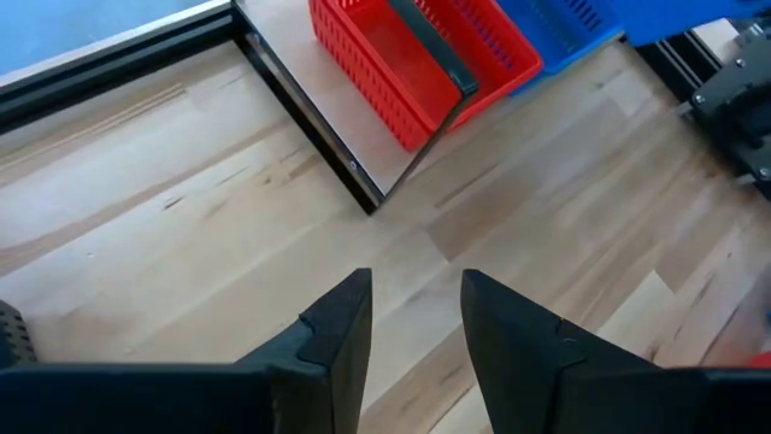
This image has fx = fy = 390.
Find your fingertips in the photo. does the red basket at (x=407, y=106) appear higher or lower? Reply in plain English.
The red basket at (x=407, y=106) is higher in the photo.
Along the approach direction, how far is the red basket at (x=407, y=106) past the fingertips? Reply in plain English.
About 166 mm, forward only.
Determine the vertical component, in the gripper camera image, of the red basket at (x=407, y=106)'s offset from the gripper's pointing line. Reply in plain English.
Move 38 mm up.
